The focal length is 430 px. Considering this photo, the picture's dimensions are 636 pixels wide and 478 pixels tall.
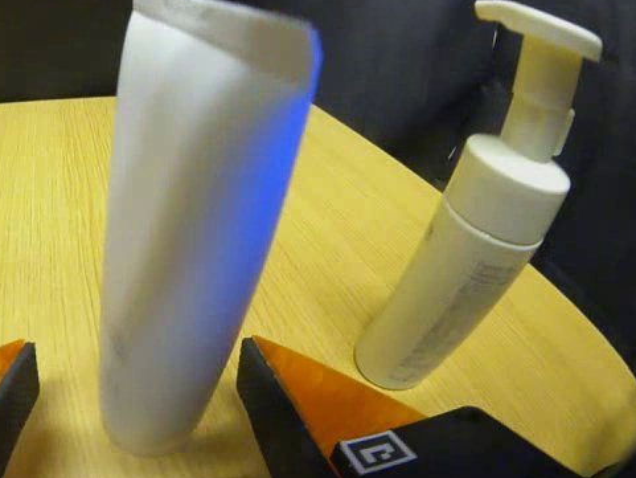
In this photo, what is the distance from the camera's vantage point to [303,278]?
0.24 meters

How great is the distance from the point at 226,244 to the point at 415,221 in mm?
275

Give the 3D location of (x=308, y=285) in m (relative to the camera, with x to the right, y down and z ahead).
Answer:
(-0.004, 0.030, 0.241)

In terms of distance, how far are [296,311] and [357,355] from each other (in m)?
0.04

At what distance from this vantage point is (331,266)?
0.26 m

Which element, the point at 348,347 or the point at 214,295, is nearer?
the point at 214,295

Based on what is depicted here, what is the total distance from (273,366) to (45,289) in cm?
13.7

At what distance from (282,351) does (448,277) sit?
6.5 cm

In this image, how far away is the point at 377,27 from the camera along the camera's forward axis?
1.704ft

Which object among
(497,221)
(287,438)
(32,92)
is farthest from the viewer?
(32,92)

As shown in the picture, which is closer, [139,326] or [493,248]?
[139,326]

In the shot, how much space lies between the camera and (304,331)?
0.21 m

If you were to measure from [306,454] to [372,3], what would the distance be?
1.898 ft

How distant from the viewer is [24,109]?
0.32 meters

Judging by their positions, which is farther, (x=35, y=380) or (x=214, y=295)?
(x=35, y=380)

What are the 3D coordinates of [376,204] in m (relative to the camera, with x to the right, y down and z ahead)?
(0.048, -0.029, 0.339)

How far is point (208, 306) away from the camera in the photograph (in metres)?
0.09

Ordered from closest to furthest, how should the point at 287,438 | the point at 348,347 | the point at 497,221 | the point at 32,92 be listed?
the point at 287,438 < the point at 497,221 < the point at 348,347 < the point at 32,92

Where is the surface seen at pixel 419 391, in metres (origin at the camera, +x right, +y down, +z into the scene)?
(0.059, 0.087, 0.200)

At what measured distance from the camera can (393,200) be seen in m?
0.35

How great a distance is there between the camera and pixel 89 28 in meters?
0.32

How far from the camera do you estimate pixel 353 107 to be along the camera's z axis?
1.933 ft

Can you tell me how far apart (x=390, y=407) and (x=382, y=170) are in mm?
316
